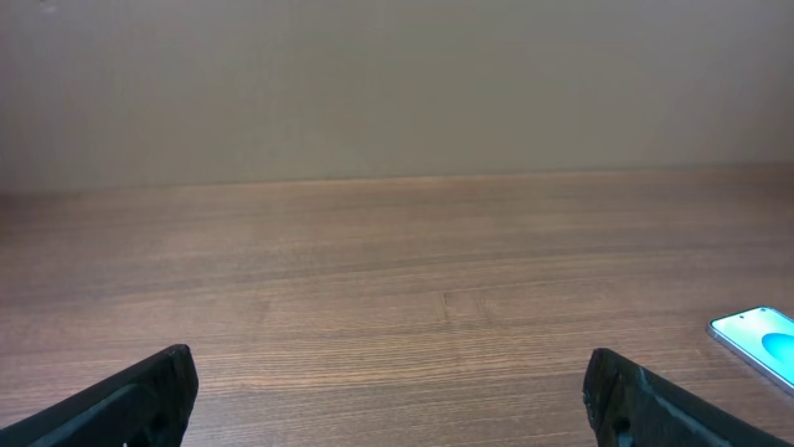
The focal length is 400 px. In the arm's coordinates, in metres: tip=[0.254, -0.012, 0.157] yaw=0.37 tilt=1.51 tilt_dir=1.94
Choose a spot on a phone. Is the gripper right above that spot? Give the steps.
Phone: at (753, 330)
Going straight down, the gripper lands: below the picture
Error right in the picture ≈ 0.292 m
Error up in the picture ≈ 0.177 m
Picture right, in the arm's axes = (cos(yaw), sin(yaw)) = (cos(0.37), sin(0.37)) = (0.932, 0.362)
Picture up, in the arm's axes = (-sin(yaw), cos(yaw)) = (-0.362, 0.932)
Move = error right × picture right + error up × picture up = 0.292 × (0.932, 0.362) + 0.177 × (-0.362, 0.932) = (0.208, 0.271) m
New position = tip + move = (0.254, -0.012) + (0.208, 0.271) = (0.462, 0.259) m
Length of the move = √(0.208² + 0.271²) = 0.342 m
Lined up (within 0.02 m)? 0.342 ≥ 0.02, so no
